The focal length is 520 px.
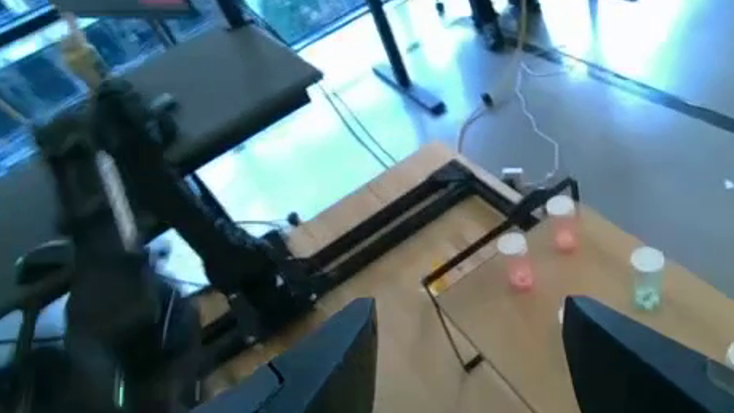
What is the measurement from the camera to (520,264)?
1.578 ft

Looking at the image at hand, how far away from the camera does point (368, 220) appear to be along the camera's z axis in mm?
877

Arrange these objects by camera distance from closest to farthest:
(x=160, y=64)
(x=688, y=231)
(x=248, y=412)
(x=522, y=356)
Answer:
(x=248, y=412) < (x=522, y=356) < (x=160, y=64) < (x=688, y=231)

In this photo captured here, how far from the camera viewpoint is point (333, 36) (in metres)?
3.914

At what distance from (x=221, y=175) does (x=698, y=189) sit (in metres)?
2.330

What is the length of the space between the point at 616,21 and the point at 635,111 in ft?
2.790

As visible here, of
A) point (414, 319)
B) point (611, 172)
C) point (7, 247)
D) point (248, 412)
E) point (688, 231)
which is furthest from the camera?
point (611, 172)

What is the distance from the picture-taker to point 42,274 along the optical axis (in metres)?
1.017

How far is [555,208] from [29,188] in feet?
4.174

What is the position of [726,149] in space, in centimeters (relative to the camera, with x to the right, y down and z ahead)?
(135.9, -21.8, 181.4)

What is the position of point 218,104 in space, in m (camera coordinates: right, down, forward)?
(-0.298, -0.206, 1.110)

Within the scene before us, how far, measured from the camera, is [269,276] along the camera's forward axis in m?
0.772

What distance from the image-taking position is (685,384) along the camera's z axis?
0.062m

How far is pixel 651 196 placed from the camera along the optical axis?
1.801m

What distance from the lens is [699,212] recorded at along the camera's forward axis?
166.8cm

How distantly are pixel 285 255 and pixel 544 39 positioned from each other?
2511mm

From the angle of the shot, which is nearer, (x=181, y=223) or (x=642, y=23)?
(x=181, y=223)

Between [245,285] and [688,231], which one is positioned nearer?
[245,285]

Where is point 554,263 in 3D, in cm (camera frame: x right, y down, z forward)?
(19.3, 5.8, 51.5)

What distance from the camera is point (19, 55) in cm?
312.4

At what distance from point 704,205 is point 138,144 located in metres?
1.807

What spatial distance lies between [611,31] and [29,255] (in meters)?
2.736

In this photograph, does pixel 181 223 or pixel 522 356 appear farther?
pixel 181 223
